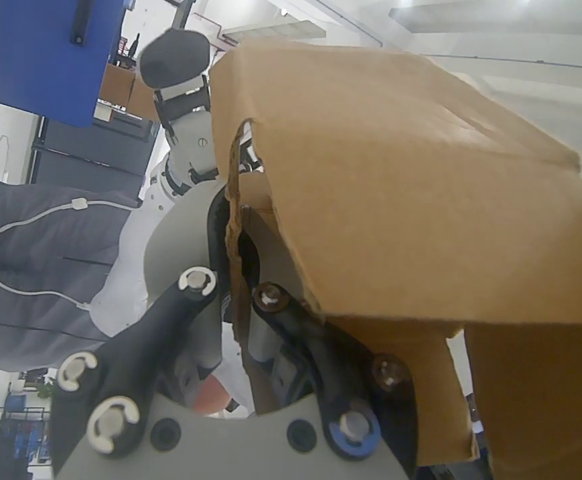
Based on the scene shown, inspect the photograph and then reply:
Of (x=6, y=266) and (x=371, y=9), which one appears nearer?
(x=6, y=266)

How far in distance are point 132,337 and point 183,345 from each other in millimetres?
13

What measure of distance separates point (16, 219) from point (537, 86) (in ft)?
19.20

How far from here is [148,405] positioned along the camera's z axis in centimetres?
6.2

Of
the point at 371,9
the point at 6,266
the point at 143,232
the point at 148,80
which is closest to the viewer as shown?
the point at 148,80

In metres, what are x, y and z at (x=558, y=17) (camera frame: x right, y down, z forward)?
(3.174, -2.599, 3.804)

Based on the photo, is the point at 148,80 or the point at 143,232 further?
the point at 143,232

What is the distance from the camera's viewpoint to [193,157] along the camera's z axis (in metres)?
0.27

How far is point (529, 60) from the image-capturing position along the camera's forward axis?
4334mm

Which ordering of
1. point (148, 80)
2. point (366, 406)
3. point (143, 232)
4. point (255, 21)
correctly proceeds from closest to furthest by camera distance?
1. point (366, 406)
2. point (148, 80)
3. point (143, 232)
4. point (255, 21)

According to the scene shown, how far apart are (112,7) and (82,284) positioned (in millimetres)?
573

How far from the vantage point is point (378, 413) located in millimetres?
71

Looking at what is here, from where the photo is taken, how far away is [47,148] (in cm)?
332.9

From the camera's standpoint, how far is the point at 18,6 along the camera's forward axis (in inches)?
14.33

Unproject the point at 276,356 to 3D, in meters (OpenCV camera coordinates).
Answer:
(-0.004, 0.031, 0.087)

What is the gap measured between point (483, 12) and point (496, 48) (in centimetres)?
52.1

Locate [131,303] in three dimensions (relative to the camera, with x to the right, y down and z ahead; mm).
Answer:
(-229, 94, 441)

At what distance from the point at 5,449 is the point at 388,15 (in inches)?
280.01

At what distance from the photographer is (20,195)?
0.67m

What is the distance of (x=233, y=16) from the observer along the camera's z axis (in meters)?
6.29

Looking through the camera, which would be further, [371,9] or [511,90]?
[371,9]

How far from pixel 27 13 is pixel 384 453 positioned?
24.77 inches

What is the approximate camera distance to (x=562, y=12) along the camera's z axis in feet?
12.24
